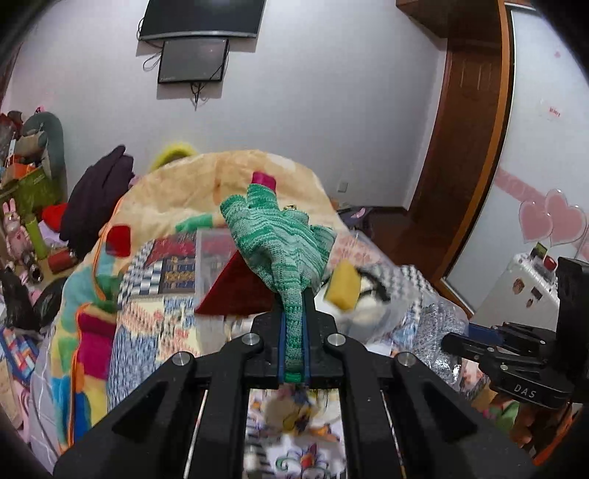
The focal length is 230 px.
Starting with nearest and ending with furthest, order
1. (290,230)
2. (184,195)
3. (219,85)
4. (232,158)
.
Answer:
(290,230), (184,195), (232,158), (219,85)

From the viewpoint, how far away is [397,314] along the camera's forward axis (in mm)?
249

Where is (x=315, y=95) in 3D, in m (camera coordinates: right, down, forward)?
(0.140, -0.975, 1.335)

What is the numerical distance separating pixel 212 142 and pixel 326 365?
58.57 inches

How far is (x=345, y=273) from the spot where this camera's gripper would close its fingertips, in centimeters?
15.1

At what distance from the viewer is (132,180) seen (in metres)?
0.650

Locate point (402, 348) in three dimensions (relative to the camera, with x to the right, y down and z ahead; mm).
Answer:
(146, 149, 257)

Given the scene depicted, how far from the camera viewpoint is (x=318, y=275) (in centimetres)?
11.6

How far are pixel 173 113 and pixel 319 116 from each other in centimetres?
98.4

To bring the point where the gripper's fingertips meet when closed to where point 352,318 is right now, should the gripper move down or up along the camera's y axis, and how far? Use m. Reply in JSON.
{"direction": "down", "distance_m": 0.045}

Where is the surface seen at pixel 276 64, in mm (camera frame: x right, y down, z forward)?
(-119, -1099, 1126)

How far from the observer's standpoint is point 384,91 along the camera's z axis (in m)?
1.453

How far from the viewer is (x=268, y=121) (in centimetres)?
134.0

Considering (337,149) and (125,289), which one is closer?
(125,289)

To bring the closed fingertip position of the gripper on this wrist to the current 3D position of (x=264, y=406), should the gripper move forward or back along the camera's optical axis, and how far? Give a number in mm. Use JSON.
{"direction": "forward", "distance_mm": 38}

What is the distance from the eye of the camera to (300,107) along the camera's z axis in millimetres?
1353

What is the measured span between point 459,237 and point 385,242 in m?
0.665

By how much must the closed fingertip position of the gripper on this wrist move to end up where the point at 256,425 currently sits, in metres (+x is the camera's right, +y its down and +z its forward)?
(-0.034, 0.135, 0.020)

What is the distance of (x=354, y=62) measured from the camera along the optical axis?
124.9 centimetres

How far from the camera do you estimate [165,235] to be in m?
0.491

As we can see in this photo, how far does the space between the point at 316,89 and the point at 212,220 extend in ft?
4.304

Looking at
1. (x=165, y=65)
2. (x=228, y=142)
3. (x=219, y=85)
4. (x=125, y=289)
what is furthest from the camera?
(x=228, y=142)

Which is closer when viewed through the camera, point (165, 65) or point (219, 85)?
point (165, 65)

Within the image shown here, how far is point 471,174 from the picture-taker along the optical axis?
1.418 metres

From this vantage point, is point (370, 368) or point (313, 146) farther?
point (313, 146)

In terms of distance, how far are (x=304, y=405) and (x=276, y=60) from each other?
159.1cm

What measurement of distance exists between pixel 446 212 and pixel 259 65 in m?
1.911
